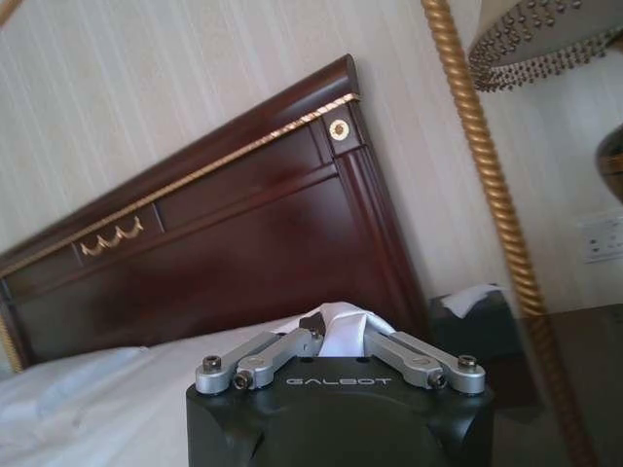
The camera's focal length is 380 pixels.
Relative to the camera, the point at <274, 129> sits at a depth of eighty-nine centimetres.
The camera sees the dark headboard at <196, 253> at a depth of one hundred twelve centimetres.
The range from the camera to the point at <71, 343> is one hundred fifty-six centimetres.
The point at <571, 159> appears at a camera distance of sixty-seven centimetres.
From the lens, the point at <446, 107> is about seventy-seven centimetres away.
